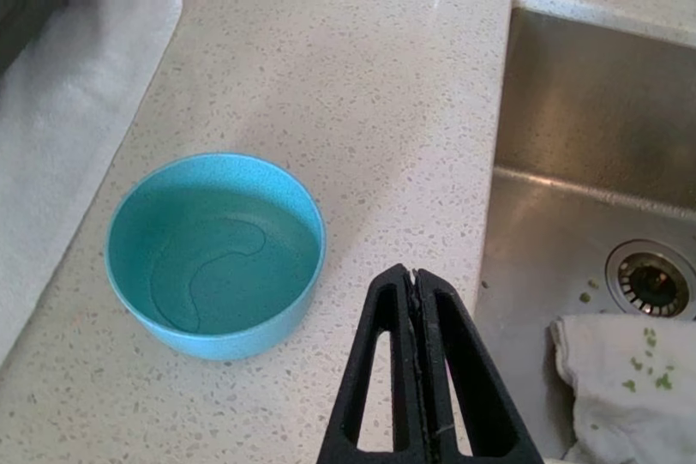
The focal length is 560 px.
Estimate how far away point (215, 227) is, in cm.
33.6
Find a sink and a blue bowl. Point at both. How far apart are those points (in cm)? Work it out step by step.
Sink: pixel (666, 154), depth: about 62.7 cm
Blue bowl: pixel (215, 253), depth: about 33.9 cm
Gap across the image: about 45.9 cm
Depth gap = 62.7 - 33.9 = 28.8 cm
Distance = sqrt(gap across the image^2 + depth gap^2) = sqrt(45.9^2 + 28.8^2) = 54.2 cm
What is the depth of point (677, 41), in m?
0.509
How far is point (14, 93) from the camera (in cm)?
37.2
